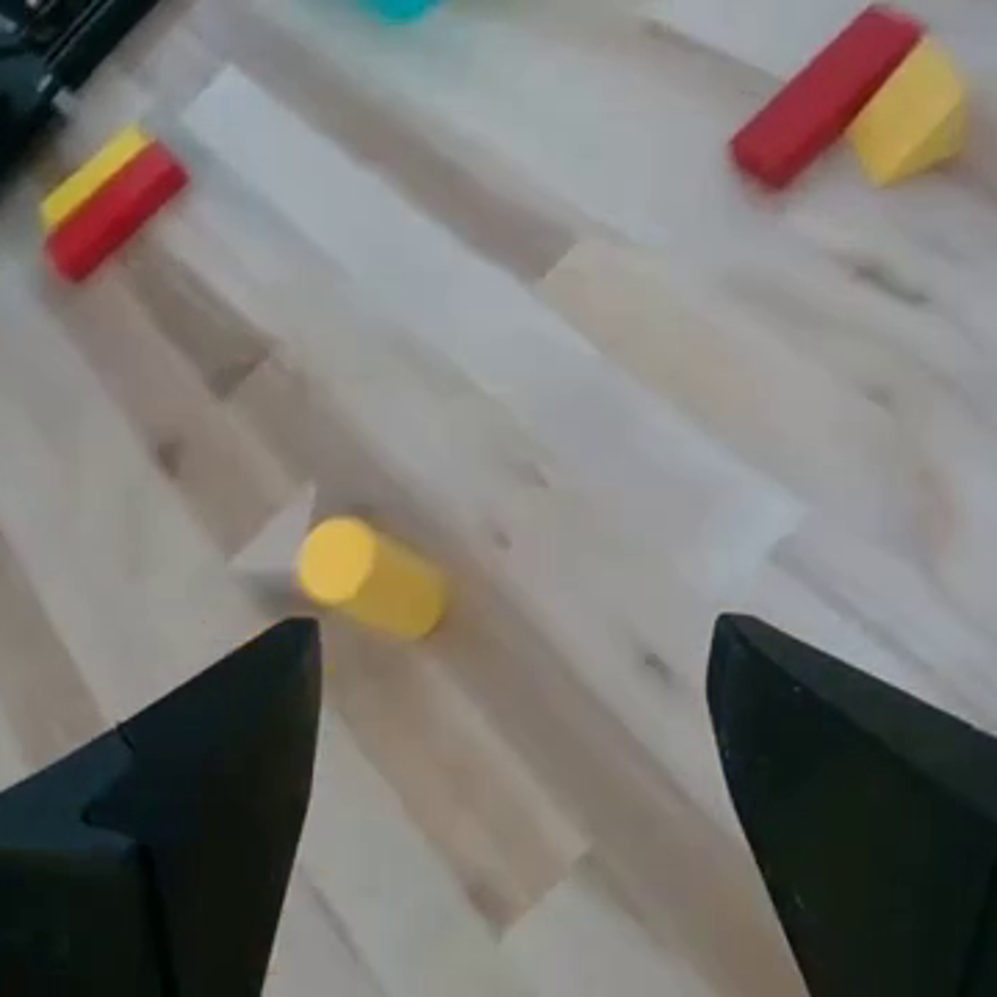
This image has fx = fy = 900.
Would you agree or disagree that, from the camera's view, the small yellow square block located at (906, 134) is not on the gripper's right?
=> disagree
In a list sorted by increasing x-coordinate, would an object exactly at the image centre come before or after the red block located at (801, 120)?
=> before
